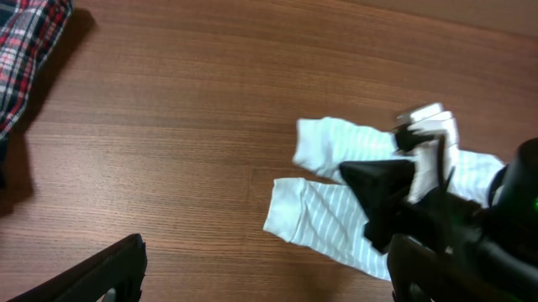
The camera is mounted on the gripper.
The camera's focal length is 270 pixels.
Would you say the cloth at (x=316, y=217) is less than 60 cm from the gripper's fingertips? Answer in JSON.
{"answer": true}
